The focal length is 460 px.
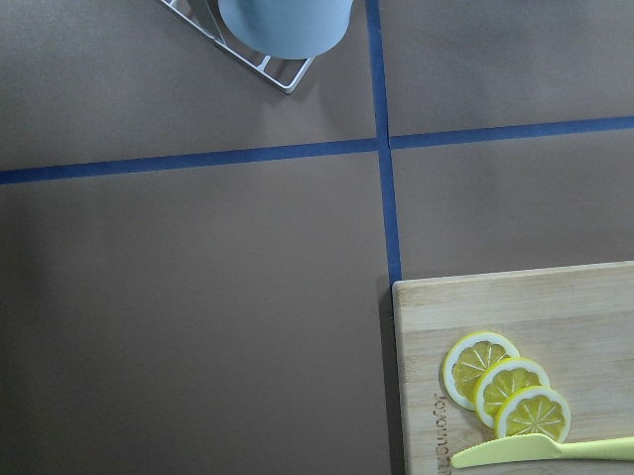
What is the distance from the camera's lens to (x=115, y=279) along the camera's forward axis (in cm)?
35.2

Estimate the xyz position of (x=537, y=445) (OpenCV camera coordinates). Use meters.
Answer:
(0.163, 0.154, 0.339)

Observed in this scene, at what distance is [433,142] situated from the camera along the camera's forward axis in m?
0.36

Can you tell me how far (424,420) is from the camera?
0.35 meters

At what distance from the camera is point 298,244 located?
35.5 cm

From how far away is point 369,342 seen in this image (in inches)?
14.11

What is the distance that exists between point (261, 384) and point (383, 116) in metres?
0.23

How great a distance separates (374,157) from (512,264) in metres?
0.14

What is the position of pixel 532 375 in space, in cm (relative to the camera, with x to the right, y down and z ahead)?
(15.9, 10.2, 34.0)

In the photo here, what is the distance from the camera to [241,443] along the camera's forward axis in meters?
0.36

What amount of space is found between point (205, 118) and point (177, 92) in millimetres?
29

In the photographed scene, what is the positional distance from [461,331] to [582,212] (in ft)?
0.45

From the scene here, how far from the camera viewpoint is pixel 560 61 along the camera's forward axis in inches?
14.02

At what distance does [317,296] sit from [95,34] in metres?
0.26

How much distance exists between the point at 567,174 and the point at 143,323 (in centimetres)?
34.8

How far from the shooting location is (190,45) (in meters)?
0.35

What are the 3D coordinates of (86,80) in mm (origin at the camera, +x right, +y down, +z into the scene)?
(-173, -118, 346)

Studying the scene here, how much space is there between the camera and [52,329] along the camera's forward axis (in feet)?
1.15
